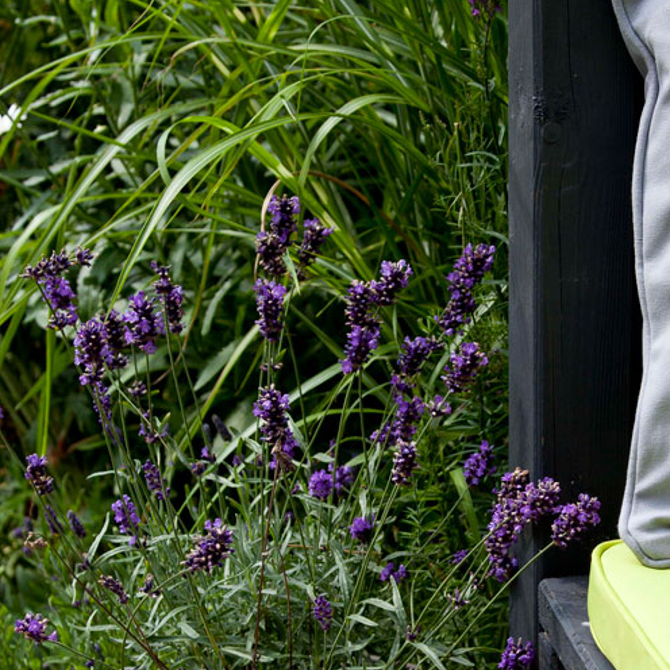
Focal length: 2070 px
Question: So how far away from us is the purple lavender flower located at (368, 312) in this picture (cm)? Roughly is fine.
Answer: 133

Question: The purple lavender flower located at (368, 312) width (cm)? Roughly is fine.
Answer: 2

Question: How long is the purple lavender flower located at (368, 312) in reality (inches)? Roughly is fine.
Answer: 3

